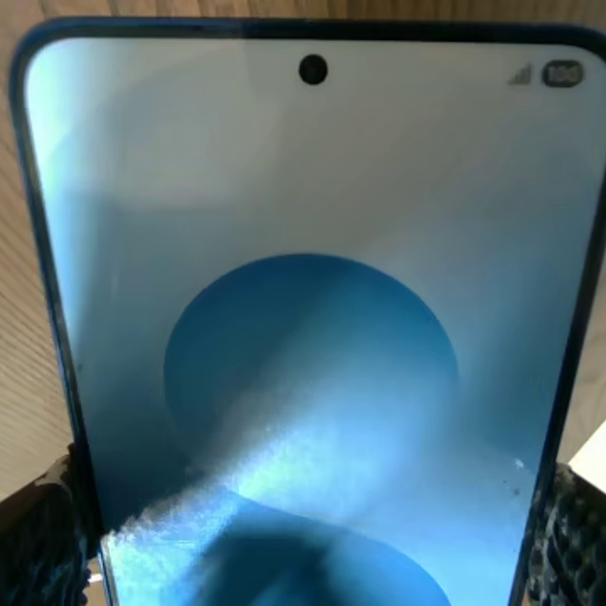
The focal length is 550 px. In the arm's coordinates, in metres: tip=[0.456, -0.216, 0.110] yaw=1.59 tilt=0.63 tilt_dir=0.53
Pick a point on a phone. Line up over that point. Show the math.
Phone: pixel (322, 187)
Where the gripper would land: (312, 497)
Gap right in the picture ~ 0.010 m
Gap up in the picture ~ 0.049 m
Picture right, in the arm's axes = (cos(yaw), sin(yaw)) = (cos(1.59), sin(1.59)) = (-0.019, 1.000)
Picture up, in the arm's axes = (-sin(yaw), cos(yaw)) = (-1.000, -0.019)
Move = gap right * picture right + gap up * picture up = 0.010 * (-0.019, 1.000) + 0.049 * (-1.000, -0.019) = (-0.049, 0.009) m
Goal = tip + move = (0.456, -0.216) + (-0.049, 0.009) = (0.407, -0.207) m
Distance to move = sqrt((-0.049)**2 + 0.009**2) = 0.050 m
Already lined up (within 0.02 m)? 0.050 >= 0.02, so no
